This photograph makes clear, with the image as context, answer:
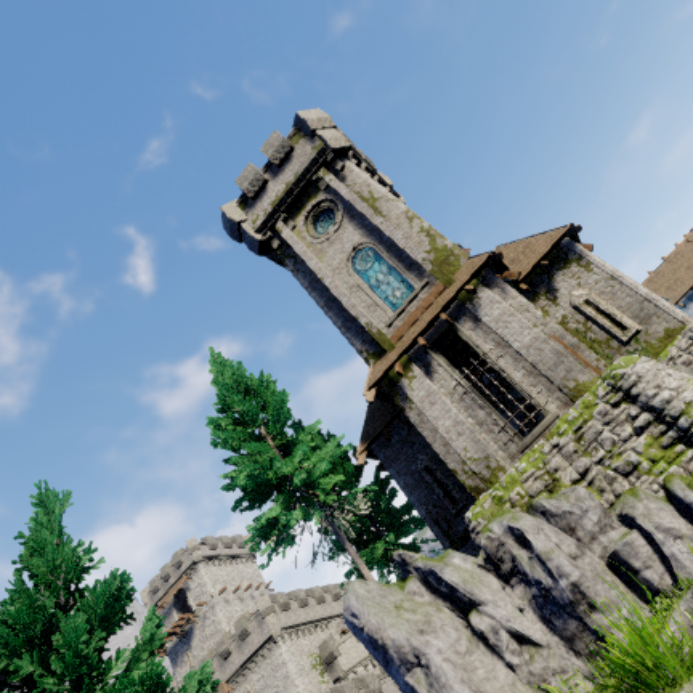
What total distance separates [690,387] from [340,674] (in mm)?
49190

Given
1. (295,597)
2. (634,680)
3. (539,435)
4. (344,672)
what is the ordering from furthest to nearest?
(295,597) → (344,672) → (539,435) → (634,680)

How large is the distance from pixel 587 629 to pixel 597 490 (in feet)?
13.3

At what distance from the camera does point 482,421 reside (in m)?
17.3

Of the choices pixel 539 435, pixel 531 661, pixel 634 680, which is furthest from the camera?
pixel 539 435

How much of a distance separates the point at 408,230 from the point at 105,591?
16543mm

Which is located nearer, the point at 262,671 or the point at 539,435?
the point at 539,435

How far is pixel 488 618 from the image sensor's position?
13285mm

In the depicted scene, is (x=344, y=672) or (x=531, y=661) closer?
(x=531, y=661)

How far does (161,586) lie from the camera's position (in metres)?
69.2

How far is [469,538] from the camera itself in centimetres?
1945

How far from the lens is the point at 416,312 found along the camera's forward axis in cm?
1980

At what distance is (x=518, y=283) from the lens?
2040 cm

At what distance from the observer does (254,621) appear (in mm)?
52743

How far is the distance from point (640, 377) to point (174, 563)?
67.7 metres

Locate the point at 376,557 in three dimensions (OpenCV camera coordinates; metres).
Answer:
(1.29, 8.79, 21.90)

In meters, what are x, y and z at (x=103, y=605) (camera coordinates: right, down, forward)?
(-4.49, 4.79, 9.95)

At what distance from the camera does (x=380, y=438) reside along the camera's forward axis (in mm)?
22806

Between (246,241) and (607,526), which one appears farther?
(246,241)

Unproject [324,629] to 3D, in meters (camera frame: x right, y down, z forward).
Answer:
(-2.18, 30.07, 56.29)

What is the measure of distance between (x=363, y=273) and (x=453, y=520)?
10.7m

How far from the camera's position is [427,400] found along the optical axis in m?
18.4

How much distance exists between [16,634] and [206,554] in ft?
211
